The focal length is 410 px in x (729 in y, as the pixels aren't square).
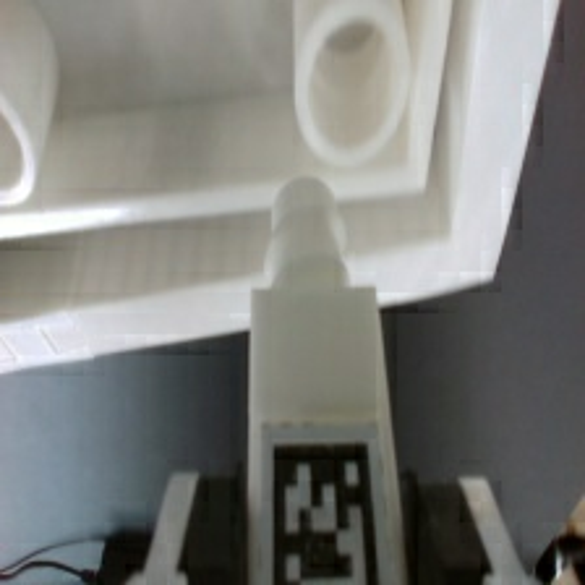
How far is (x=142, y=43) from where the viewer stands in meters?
0.144

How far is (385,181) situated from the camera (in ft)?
0.462

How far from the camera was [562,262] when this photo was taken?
211 millimetres

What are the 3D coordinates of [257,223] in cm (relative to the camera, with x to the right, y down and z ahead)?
(-1.6, -1.4, 16.3)

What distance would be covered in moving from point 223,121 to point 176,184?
2.3 centimetres

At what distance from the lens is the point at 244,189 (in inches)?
5.76

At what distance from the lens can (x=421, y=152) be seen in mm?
135

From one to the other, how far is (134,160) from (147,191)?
0.011 m

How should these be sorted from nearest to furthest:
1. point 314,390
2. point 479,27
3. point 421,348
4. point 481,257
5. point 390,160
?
point 314,390 → point 479,27 → point 390,160 → point 481,257 → point 421,348

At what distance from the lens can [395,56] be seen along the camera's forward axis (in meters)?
0.121

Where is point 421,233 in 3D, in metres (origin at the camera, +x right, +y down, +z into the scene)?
(0.047, -0.011, 0.154)

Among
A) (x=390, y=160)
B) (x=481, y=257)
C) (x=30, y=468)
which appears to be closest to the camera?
(x=390, y=160)

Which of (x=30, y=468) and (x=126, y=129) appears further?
(x=30, y=468)

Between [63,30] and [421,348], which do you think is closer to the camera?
[63,30]

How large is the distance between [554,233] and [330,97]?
13.4 centimetres

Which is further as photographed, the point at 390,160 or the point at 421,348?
the point at 421,348

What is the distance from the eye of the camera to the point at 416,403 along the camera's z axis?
10.93 inches

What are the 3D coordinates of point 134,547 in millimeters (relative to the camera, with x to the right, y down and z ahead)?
(-157, 142, 401)

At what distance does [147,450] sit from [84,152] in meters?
0.178

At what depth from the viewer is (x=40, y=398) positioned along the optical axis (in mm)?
263

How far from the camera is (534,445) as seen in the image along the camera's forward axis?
12.31 inches

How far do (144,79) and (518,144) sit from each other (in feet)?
0.424

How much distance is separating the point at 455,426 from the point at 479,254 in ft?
0.513
